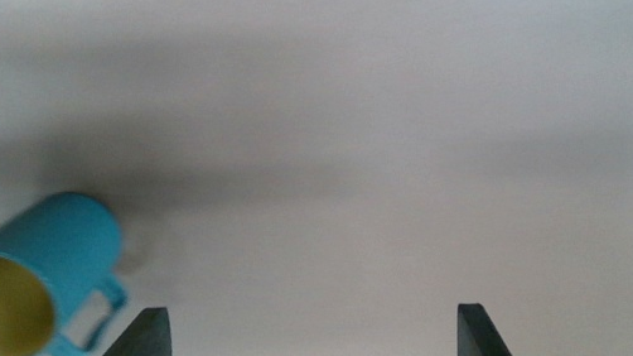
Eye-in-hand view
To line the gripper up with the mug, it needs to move 8 inches left.
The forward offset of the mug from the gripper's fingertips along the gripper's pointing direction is 6 inches.
